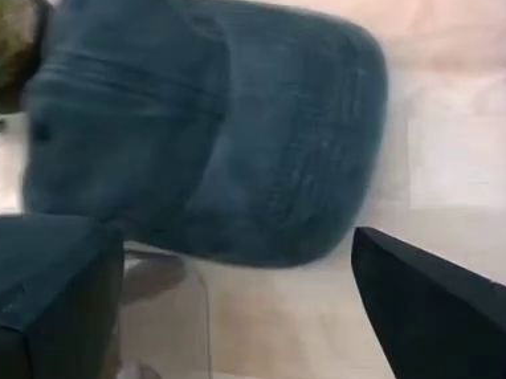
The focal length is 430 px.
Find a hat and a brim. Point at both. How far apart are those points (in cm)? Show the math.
Hat: pixel (208, 97), depth: about 21.4 cm
Brim: pixel (266, 216), depth: about 21.0 cm
Offset in the image plane: about 6.6 cm
Depth offset = 21.4 - 21.0 = 0.4 cm
Straight-line distance = sqrt(offset in the image plane^2 + depth offset^2) = sqrt(6.6^2 + 0.4^2) = 6.6 cm
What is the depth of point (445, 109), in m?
0.215
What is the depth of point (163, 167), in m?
0.214
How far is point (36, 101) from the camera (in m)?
0.206
